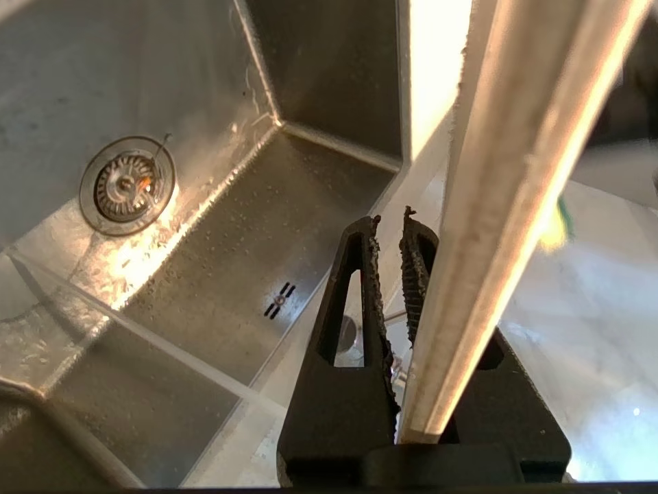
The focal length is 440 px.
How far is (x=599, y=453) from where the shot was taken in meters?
0.485

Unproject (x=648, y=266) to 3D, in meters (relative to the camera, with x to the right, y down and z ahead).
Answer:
(0.448, 0.028, 0.590)

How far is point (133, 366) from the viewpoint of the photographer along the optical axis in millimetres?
507

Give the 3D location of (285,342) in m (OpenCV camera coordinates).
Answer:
(-0.049, 0.109, 0.505)

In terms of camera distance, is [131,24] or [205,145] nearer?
[131,24]

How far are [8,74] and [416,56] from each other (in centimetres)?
37.1

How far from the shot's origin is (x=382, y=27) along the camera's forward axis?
451 millimetres

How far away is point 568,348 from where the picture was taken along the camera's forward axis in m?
0.550

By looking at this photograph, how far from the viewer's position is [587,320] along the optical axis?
56.5cm

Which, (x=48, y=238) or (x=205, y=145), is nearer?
(x=48, y=238)

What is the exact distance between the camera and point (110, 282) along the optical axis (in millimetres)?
519

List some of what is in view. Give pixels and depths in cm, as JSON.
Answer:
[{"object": "steel sink", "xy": [231, 261], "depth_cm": 56.2}]

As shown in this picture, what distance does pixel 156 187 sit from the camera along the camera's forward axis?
52.5cm

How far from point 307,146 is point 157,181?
0.714 feet

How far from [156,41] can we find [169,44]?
0.016m

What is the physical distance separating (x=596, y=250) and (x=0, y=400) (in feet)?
2.449

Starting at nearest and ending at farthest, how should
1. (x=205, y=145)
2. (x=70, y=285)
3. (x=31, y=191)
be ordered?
1. (x=31, y=191)
2. (x=70, y=285)
3. (x=205, y=145)

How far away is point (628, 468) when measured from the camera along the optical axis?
1.550ft
